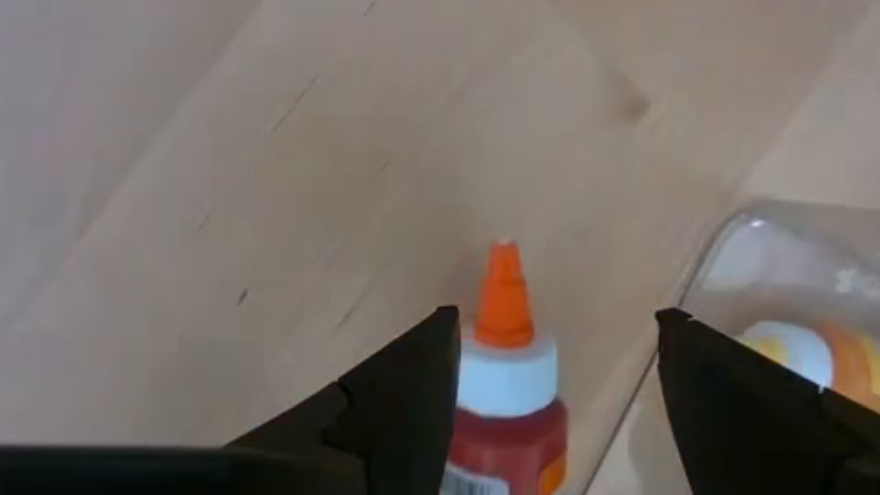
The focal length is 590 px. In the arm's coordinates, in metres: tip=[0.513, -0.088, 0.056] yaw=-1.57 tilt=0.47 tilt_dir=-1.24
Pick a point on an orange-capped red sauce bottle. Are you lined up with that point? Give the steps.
Orange-capped red sauce bottle: at (501, 399)
Where the gripper would land: (450, 266)
Error right in the picture ≈ 0.000 m
Error up in the picture ≈ -0.025 m
Picture right, in the arm's axes = (cos(yaw), sin(yaw)) = (cos(-1.57), sin(-1.57)) = (0.001, -1.000)
Picture up, in the arm's axes = (-sin(yaw), cos(yaw)) = (1.000, 0.001)
Move = error right × picture right + error up × picture up = 0.000 × (0.001, -1.000) + (-0.025) × (1.000, 0.001) = (-0.025, 0.000) m
New position = tip + move = (0.513, -0.088) + (-0.025, 0.000) = (0.488, -0.088) m
Distance to move = √((-0.025)² + 0.000²) = 0.025 m
Lined up (within 0.02 m)? 0.025 ≥ 0.02, so no
